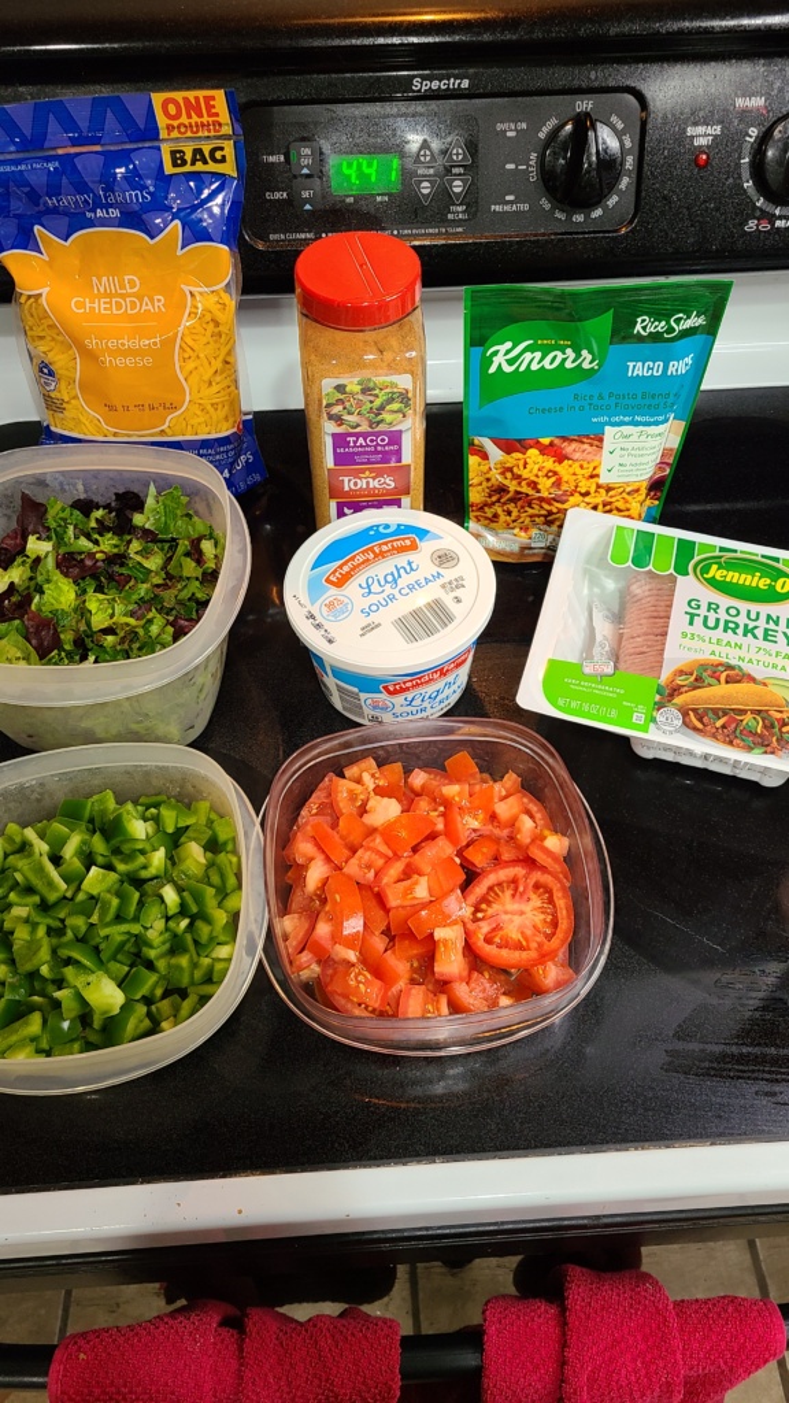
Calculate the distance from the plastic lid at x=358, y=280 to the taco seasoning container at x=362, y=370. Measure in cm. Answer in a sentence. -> It's about 5.4 centimeters.
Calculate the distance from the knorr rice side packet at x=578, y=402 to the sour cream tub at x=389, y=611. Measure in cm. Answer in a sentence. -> It's about 18.3 centimeters.
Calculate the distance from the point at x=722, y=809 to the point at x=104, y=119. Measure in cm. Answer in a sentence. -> It's about 53.0 centimeters.
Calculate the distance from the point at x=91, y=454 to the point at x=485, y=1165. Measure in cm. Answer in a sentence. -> It's about 48.9 centimeters.
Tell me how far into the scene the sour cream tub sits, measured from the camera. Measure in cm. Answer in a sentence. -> It's 76.9 centimeters away.
